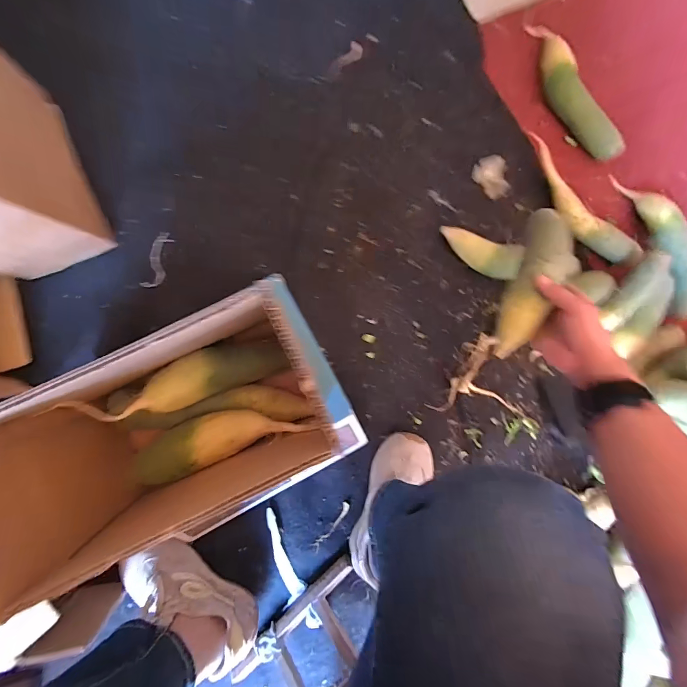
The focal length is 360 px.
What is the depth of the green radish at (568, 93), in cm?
62.4
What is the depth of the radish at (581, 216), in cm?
61.7
